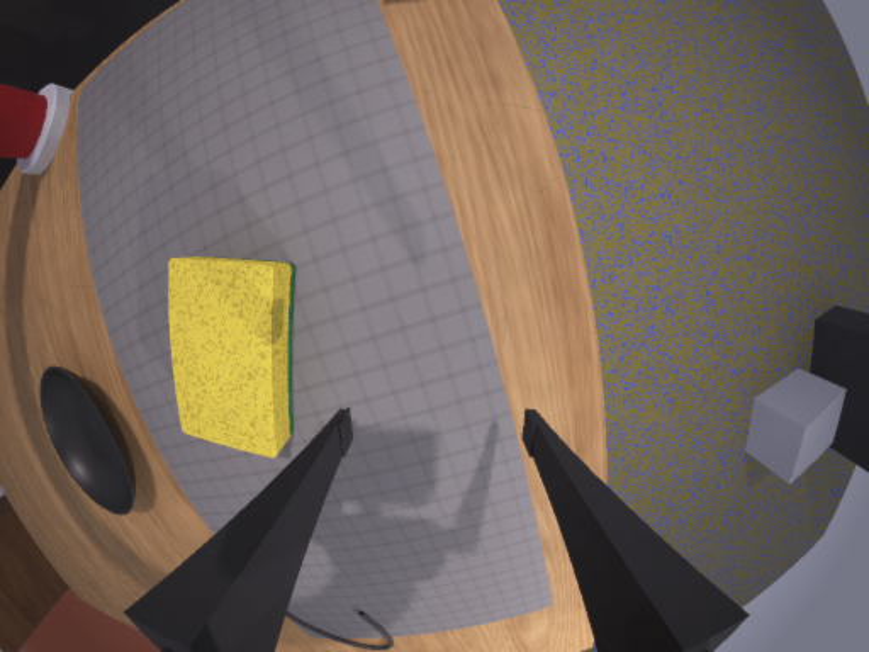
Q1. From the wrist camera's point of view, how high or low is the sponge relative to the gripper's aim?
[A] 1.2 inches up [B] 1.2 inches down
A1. A

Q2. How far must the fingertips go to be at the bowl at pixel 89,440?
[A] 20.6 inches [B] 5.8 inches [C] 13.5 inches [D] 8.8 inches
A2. C

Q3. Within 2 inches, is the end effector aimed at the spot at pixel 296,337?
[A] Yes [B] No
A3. B

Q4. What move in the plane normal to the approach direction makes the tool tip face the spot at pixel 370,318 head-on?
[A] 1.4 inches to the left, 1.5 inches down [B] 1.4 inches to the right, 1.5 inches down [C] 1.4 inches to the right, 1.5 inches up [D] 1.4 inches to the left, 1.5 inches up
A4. D

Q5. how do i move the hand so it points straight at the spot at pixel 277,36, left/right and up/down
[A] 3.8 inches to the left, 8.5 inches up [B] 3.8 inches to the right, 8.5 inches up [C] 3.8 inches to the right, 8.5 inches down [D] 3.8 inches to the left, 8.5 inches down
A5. A

